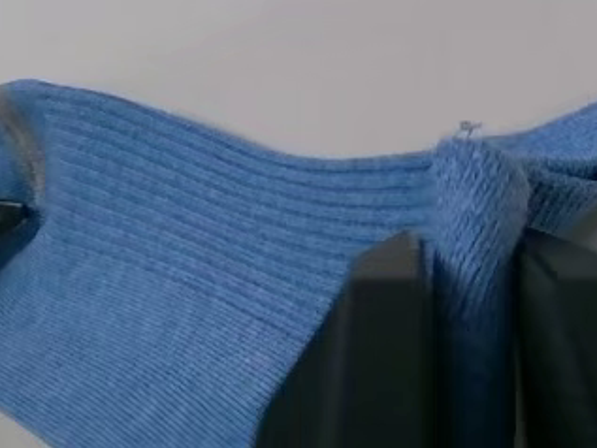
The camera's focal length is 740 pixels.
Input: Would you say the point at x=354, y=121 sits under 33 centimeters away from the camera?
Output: yes
